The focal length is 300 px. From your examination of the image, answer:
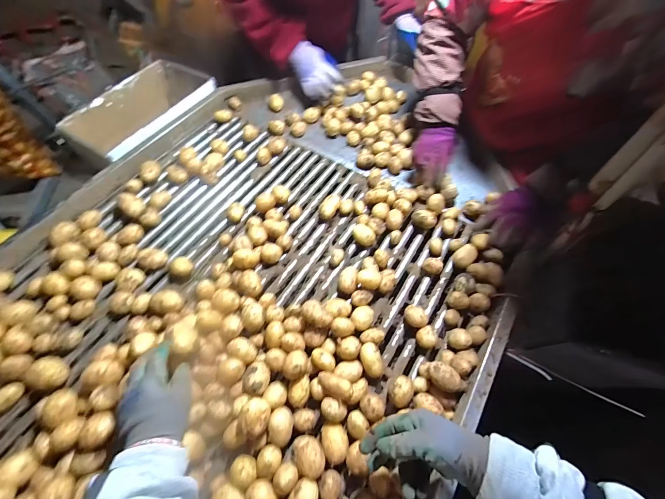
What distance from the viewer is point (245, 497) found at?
464mm

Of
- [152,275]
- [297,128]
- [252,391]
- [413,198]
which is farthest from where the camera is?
[297,128]

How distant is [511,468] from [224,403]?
41.8 centimetres

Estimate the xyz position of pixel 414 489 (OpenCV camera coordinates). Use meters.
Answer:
(0.106, 0.310, 0.389)

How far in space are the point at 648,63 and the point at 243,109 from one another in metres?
0.943

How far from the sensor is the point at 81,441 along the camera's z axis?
456mm

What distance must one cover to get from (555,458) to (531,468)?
0.092 ft

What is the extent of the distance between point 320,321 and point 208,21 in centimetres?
219.4

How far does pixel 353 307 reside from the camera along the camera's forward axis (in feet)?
2.064

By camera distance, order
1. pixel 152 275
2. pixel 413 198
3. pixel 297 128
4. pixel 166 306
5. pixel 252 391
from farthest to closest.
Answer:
pixel 297 128 → pixel 413 198 → pixel 152 275 → pixel 166 306 → pixel 252 391

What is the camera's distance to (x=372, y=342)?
1.896 ft

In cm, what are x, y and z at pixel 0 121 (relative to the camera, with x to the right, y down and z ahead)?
(-156.9, -60.6, 142.5)

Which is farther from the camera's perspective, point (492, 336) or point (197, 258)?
point (197, 258)

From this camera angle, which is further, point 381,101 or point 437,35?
point 381,101

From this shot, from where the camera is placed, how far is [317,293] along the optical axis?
0.666m

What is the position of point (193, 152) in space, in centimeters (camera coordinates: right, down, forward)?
(-38.5, -26.9, 83.4)

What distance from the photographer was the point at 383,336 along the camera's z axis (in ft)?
1.961

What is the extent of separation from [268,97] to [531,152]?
0.764 metres

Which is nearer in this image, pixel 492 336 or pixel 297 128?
pixel 492 336

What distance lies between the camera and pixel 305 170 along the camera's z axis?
844 mm

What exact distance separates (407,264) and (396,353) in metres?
0.205

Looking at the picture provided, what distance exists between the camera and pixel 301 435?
0.508 meters

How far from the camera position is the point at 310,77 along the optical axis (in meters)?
0.886
